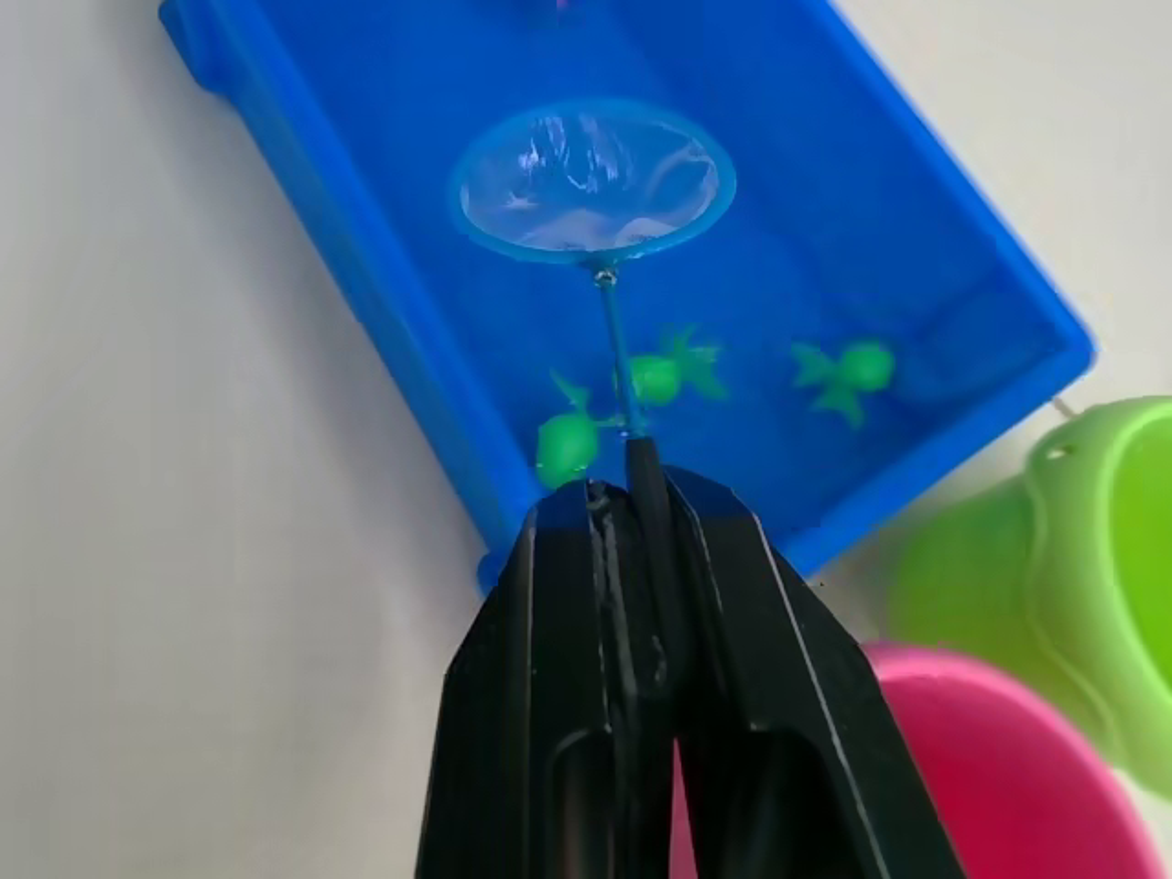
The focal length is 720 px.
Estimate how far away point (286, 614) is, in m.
0.20
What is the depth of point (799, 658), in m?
0.06
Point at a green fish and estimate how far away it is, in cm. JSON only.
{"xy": [865, 370], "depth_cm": 24.8}
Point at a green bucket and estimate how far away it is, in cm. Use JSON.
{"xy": [1039, 577], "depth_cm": 17.5}
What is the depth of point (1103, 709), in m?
0.17
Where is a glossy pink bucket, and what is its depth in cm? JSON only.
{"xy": [1031, 804], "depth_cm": 16.1}
